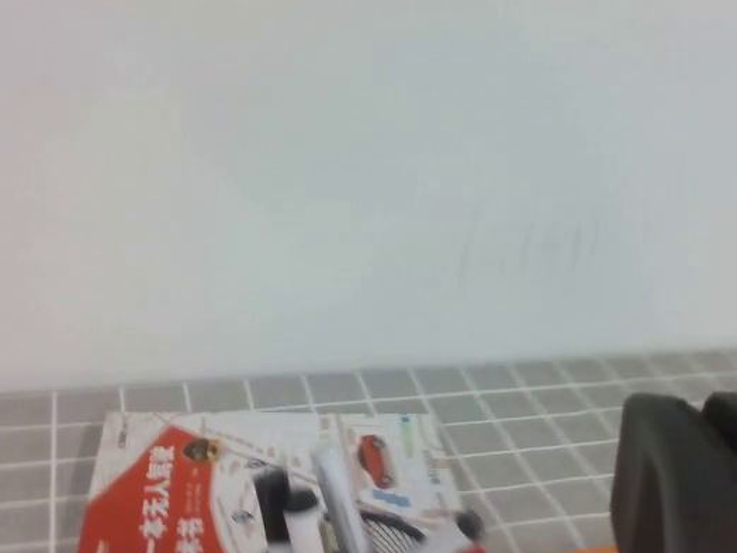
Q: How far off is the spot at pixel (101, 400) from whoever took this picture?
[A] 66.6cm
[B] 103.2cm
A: [A]
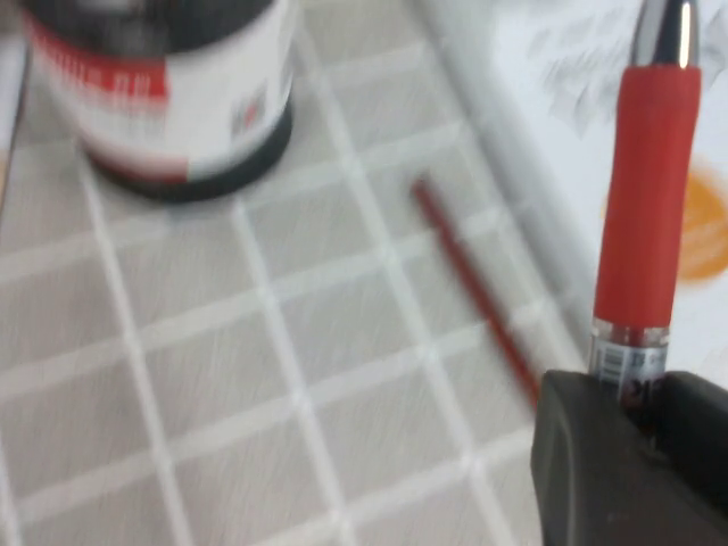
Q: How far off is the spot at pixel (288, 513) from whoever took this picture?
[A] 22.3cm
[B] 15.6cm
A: [A]
